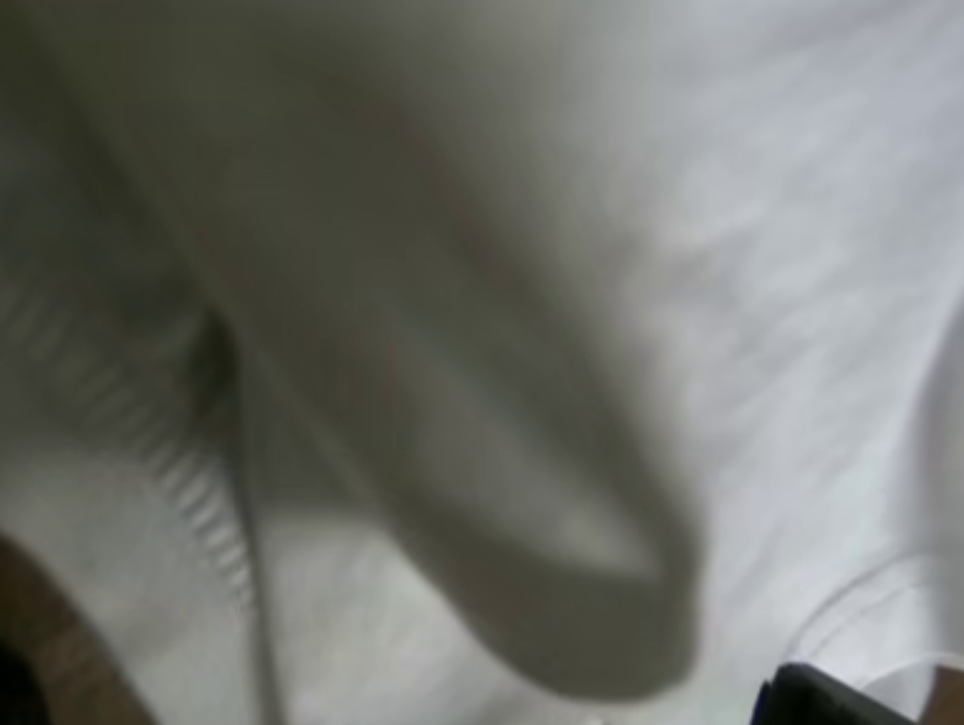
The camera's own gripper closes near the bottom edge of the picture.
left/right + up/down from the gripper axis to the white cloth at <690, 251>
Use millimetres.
right by 41 mm and up by 43 mm

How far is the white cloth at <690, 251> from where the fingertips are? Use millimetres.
approximately 73 mm

